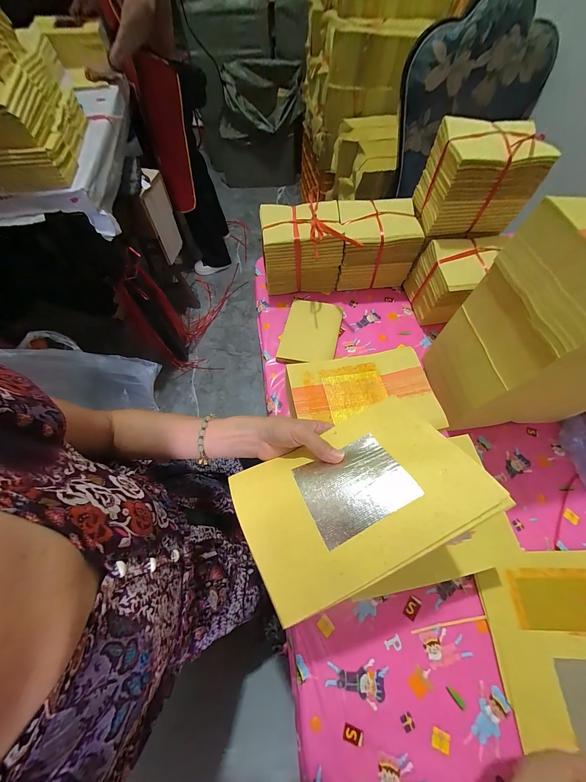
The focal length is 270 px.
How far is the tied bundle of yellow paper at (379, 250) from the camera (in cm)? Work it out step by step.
Edge pixels: (379, 200), (379, 288)
True size ≈ 19.9 cm
Apparent size = 288 − 200 = 88 px
Distance = focal length × true size / apparent size = 270 × 19.9 / 88 = 61.1 cm
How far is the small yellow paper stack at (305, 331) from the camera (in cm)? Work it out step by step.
Edge pixels: (282, 333), (339, 333)
True size ≈ 12.4 cm
Apparent size = 339 − 282 = 57 px
Distance = focal length × true size / apparent size = 270 × 12.4 / 57 = 58.7 cm
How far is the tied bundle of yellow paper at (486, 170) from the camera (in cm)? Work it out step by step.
Edge pixels: (426, 239), (559, 151)
True size ≈ 30.2 cm
Apparent size = √((559 − 426)² + (239 − 151)²) = 159 px
Distance = focal length × true size / apparent size = 270 × 30.2 / 159 = 51.3 cm
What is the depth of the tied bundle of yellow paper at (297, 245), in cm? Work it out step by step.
Edge pixels: (304, 203), (304, 292)
True size ≈ 20.1 cm
Apparent size = 292 − 203 = 89 px
Distance = focal length × true size / apparent size = 270 × 20.1 / 89 = 61.0 cm
